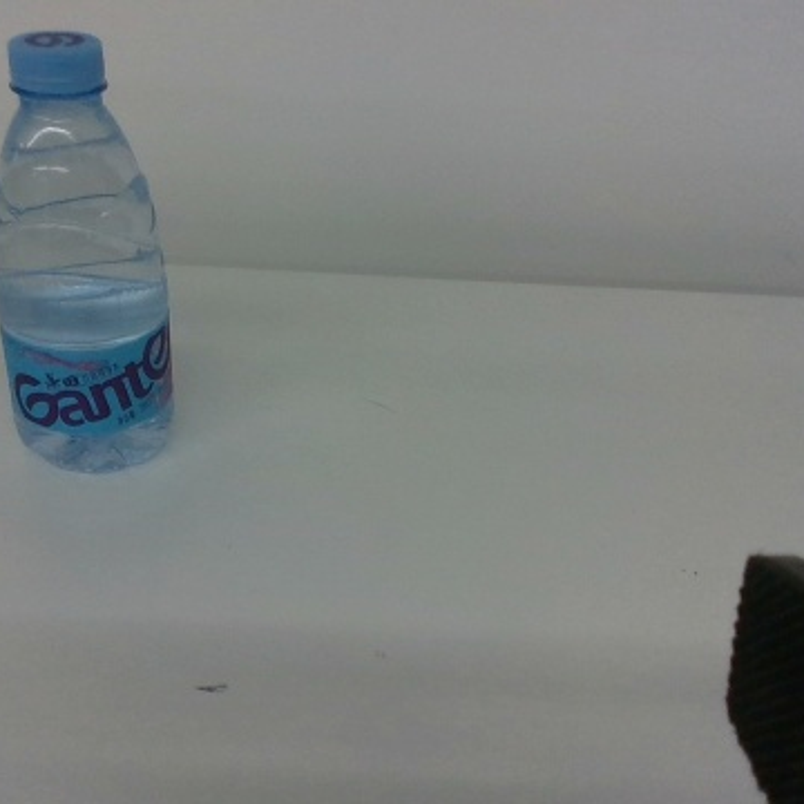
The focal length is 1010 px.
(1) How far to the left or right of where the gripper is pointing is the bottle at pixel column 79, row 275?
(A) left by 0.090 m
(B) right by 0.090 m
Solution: A
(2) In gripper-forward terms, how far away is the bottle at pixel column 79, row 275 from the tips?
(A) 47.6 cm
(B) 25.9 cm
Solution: B
